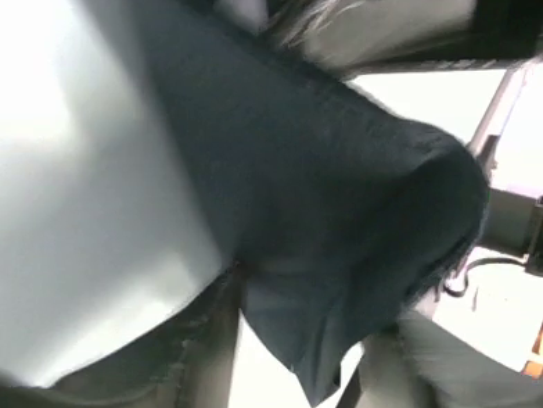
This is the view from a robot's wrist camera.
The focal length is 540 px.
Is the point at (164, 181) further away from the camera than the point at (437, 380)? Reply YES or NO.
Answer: YES
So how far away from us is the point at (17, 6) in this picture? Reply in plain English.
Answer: Maybe 9.4 cm.
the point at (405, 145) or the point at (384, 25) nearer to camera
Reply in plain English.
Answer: Should be the point at (405, 145).
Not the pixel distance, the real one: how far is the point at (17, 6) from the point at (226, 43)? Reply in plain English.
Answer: 4.1 cm
